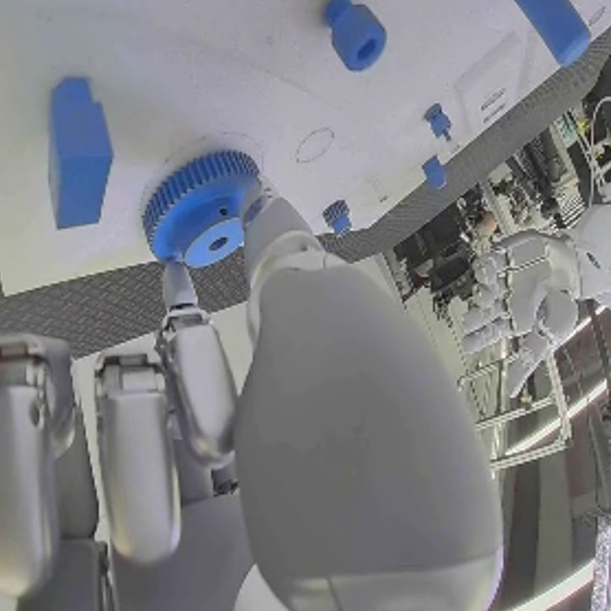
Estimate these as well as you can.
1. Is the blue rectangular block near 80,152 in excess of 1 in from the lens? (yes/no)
Yes.
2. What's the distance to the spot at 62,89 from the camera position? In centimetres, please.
4.9 cm.
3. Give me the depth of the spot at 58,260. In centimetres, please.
10.1 cm.
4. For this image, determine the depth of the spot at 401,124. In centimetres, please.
17.6 cm.
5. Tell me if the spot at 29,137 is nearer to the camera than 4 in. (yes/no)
Yes.
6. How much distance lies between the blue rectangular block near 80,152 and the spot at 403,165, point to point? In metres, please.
0.255 m.
